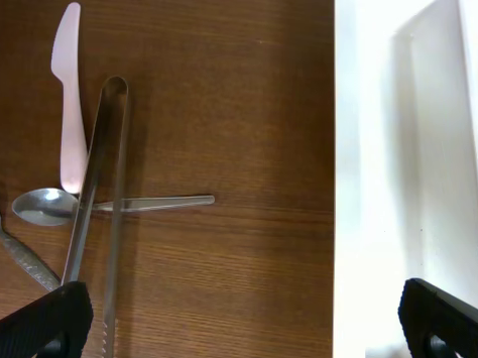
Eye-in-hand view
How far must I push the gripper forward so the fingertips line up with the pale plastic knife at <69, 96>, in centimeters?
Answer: 19.8 cm
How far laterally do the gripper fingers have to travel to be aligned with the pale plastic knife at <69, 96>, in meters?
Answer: left: 0.146 m
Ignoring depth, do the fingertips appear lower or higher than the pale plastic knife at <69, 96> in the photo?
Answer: lower
